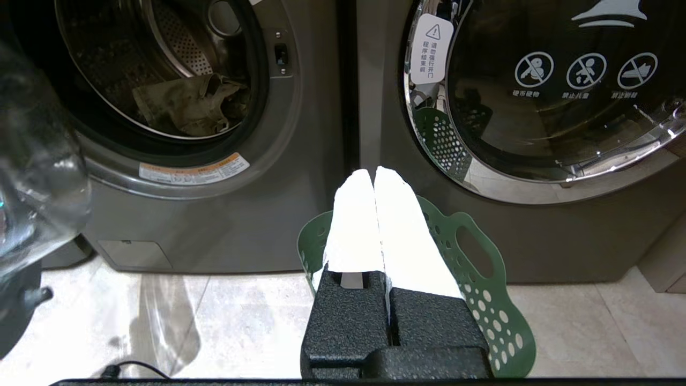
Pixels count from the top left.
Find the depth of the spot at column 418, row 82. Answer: 0.558 meters
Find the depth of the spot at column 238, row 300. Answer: 0.903 meters
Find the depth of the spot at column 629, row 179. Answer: 0.649 meters
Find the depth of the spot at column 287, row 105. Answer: 0.664 meters
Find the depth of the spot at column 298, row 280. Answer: 0.940 meters
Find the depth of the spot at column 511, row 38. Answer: 0.509 meters
